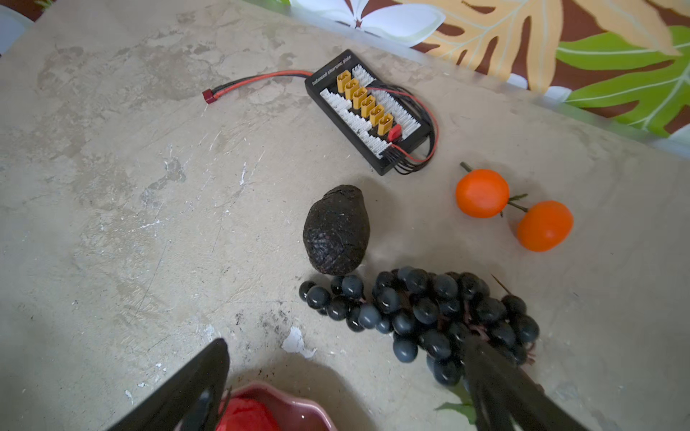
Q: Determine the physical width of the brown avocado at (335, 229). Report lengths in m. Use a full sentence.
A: The width of the brown avocado at (335, 229) is 0.056 m.
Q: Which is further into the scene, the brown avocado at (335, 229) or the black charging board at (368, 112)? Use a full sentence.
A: Between the brown avocado at (335, 229) and the black charging board at (368, 112), the object deeper in the scene is the black charging board.
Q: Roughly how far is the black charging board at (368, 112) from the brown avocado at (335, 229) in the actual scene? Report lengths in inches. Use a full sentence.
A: The estimated distance from the brown avocado at (335, 229) to the black charging board at (368, 112) is 5.4 in.
